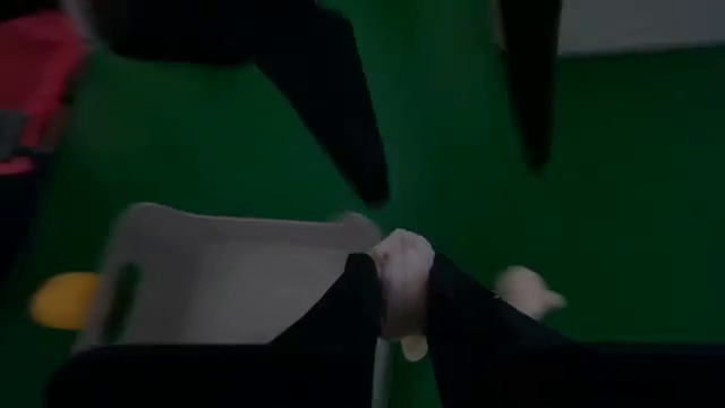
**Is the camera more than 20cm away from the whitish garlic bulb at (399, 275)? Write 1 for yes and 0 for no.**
0

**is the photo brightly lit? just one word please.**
no

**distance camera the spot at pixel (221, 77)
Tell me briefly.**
Looks like 38.8cm.

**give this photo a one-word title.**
gripping

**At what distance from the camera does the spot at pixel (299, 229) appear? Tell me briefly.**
27.5cm.

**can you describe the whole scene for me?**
it's a dim, slightly blurry view of a green surface with dark gripper fingers pinching a whitish object. a pale tray sits on the left with a yellow-orange object beside it, and another pale lump lies off to the right. there's also something red near the upper left edge.

